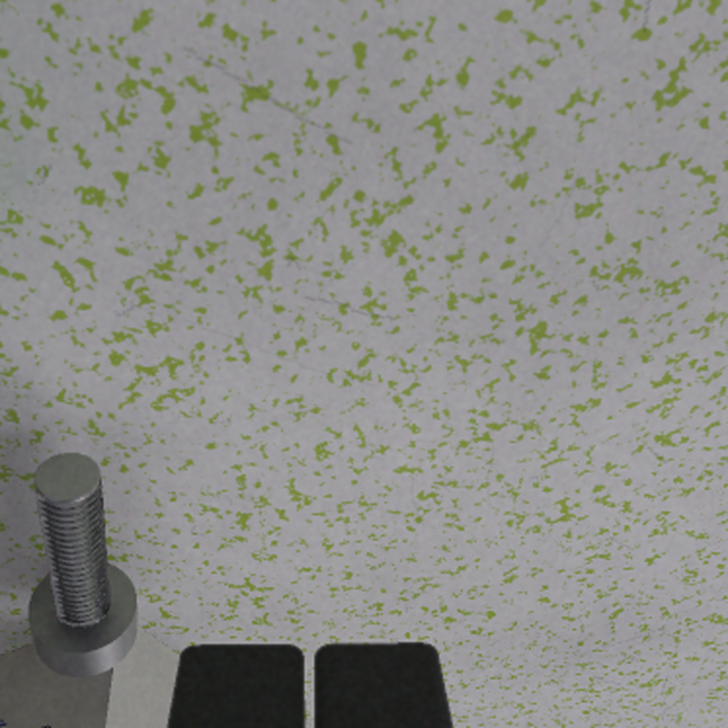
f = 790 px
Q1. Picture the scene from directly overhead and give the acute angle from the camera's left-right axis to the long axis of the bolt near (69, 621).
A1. 80°

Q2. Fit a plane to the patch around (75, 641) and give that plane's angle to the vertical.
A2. 0°

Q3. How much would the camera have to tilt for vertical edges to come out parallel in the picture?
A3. 47°

